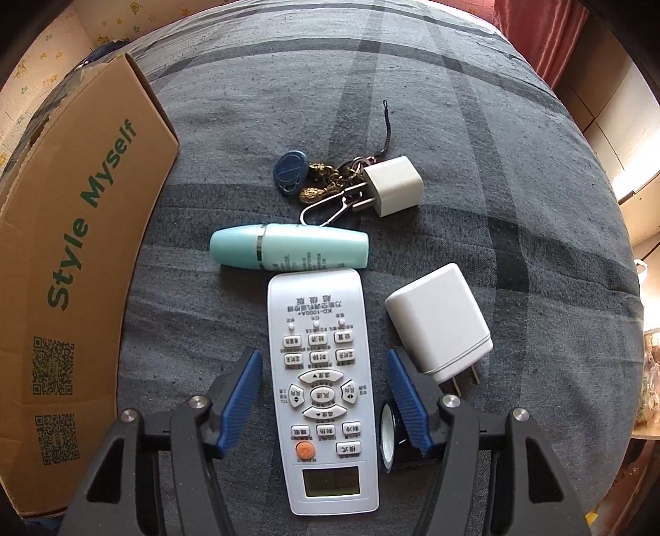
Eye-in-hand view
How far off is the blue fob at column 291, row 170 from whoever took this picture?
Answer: I'd estimate 15.6 centimeters.
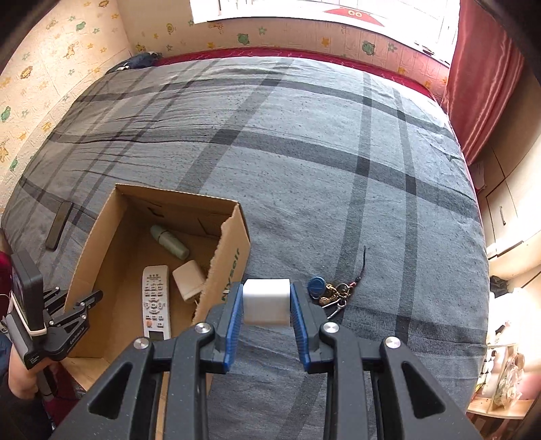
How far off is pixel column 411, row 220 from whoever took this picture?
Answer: I'd estimate 32.5 centimeters.
